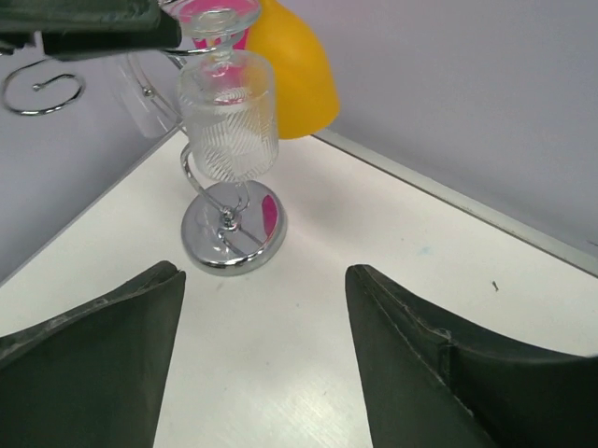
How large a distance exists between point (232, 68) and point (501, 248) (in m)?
0.399

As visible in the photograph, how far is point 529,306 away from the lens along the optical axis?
46.4 centimetres

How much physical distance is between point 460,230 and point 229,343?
1.049 feet

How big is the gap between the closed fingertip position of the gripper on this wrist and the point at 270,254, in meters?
0.383

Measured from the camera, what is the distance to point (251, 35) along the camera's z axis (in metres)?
0.321

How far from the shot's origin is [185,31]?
236 millimetres

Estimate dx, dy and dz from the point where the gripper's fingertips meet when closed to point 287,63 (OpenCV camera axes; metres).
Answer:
(0.003, -0.151, 0.184)

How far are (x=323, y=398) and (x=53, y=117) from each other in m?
0.521

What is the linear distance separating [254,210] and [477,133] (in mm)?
293

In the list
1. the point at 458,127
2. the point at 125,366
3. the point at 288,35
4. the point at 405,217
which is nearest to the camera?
the point at 125,366

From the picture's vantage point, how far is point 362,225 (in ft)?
1.780

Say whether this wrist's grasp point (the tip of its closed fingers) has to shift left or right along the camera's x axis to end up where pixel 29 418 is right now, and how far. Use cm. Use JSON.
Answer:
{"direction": "left", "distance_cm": 2.5}

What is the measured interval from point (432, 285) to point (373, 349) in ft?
1.312

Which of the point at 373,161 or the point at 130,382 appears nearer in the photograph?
the point at 130,382

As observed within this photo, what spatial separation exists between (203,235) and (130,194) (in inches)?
6.71

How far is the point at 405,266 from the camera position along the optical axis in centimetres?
50.6

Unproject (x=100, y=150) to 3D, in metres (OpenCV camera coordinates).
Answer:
(-0.326, -0.120, 0.637)

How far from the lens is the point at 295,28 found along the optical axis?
328 millimetres

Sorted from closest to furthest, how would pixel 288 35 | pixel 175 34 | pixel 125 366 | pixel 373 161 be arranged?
1. pixel 125 366
2. pixel 175 34
3. pixel 288 35
4. pixel 373 161

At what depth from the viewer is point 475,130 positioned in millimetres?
489

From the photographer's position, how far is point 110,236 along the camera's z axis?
0.579 meters

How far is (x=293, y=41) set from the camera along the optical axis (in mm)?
328

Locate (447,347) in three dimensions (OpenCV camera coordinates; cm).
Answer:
(2.6, 2.2, 7.4)

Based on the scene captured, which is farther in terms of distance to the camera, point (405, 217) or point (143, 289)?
point (405, 217)

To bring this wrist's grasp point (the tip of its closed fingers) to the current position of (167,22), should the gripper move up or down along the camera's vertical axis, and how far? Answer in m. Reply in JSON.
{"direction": "up", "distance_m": 0.125}

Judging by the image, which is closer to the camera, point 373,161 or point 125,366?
point 125,366

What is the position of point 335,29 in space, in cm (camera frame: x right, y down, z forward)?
(4.6, -24.4, 50.7)
